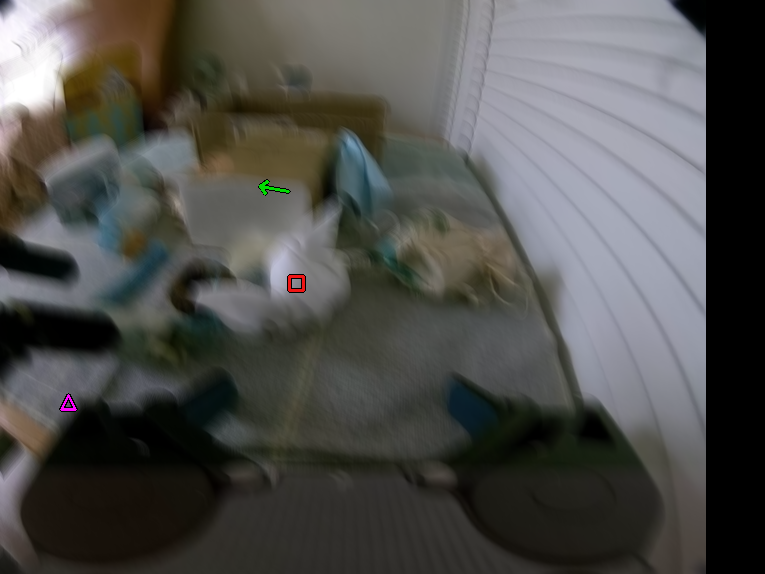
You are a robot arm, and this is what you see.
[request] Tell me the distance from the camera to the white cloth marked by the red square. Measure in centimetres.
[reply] 16.7
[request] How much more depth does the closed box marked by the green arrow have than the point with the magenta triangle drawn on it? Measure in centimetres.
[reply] 6.3
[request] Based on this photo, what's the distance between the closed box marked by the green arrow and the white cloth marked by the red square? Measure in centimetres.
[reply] 7.5
